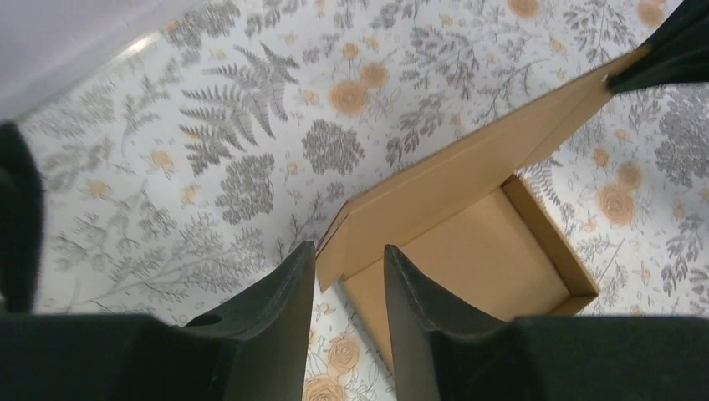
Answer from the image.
Is the box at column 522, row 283 located on the left relative to the gripper in this image? True or false?
False.
Estimate how much forward motion is left before the fingertips come level with the box. I need it in inches. A rough figure will do.
Looks like 3 in.
